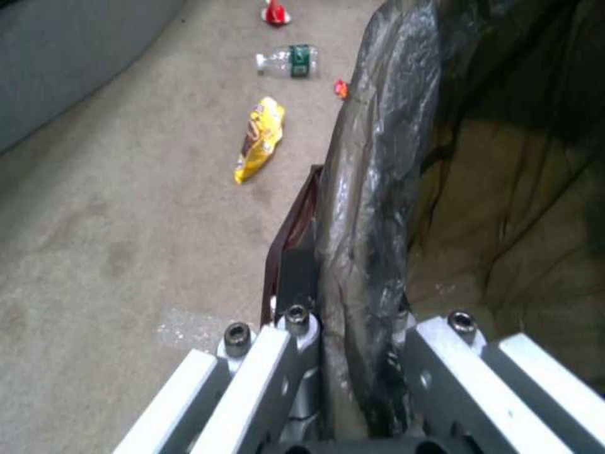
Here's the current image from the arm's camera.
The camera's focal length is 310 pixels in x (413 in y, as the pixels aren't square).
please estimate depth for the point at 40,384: The point at 40,384 has a depth from the camera of 35.2 centimetres.
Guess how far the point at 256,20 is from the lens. In this image, the depth of the point at 256,20 is roughly 101.4 centimetres.
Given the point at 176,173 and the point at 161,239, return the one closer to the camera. Between the point at 176,173 and the point at 161,239, the lens is nearest to the point at 161,239.
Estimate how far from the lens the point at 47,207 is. The distance between the lens and the point at 47,207 is 48.9 centimetres.
